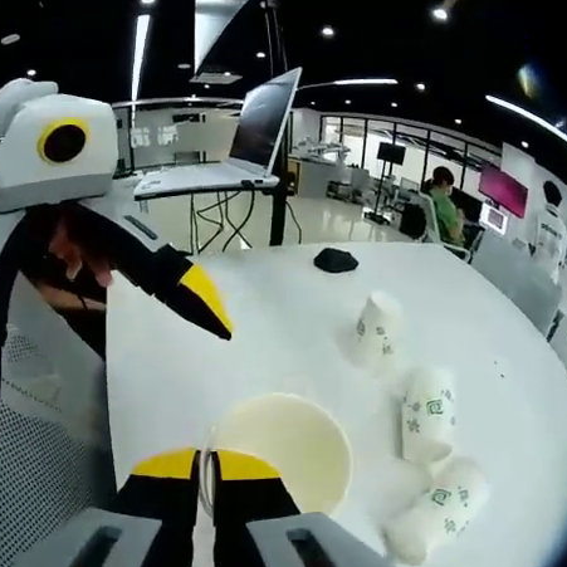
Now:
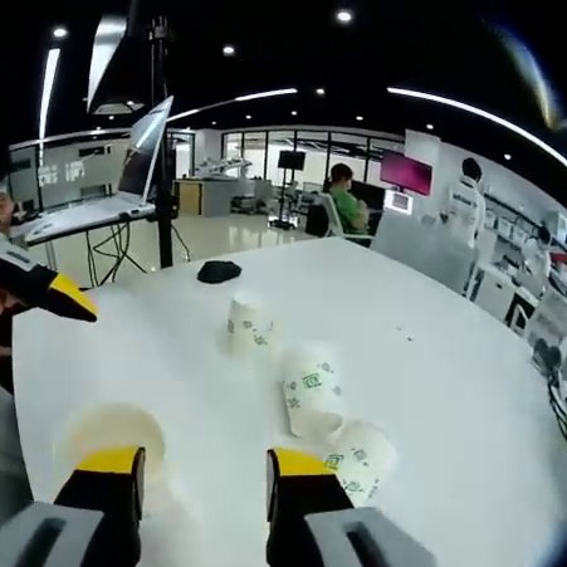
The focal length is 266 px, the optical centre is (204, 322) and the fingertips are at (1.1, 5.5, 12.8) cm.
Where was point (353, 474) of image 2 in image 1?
[455, 514]
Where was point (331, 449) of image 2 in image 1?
[430, 480]
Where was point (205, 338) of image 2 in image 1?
[325, 335]
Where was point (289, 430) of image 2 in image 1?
[400, 453]
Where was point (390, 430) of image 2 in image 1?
[487, 472]
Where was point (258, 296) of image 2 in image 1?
[395, 302]
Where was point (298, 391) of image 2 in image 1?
[420, 415]
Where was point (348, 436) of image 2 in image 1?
[455, 472]
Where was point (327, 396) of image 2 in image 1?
[444, 426]
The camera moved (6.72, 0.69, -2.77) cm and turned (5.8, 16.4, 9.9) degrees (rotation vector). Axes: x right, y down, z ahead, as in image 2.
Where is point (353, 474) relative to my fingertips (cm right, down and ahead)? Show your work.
Same point in image 1: (455, 514)
Lens distortion: too large to triangulate
Estimated depth ≈ 15.3 cm
Right of the camera ≈ 11.3 cm
Down from the camera ≈ 11.5 cm
Offset = (right, down, depth) - fingertips = (11.3, 11.5, 15.3) - (1.1, 5.5, 12.8) = (10.2, 6.0, 2.5) cm
Between the fingers? no
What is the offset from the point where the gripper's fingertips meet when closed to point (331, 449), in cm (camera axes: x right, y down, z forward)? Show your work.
Same point in image 1: (430, 480)
Lens distortion: too large to triangulate
Estimated depth ≈ 19.0 cm
Right of the camera ≈ 10.9 cm
Down from the camera ≈ 10.9 cm
Offset = (right, down, depth) - fingertips = (10.9, 10.9, 19.0) - (1.1, 5.5, 12.8) = (9.8, 5.4, 6.2) cm
Between the fingers? no
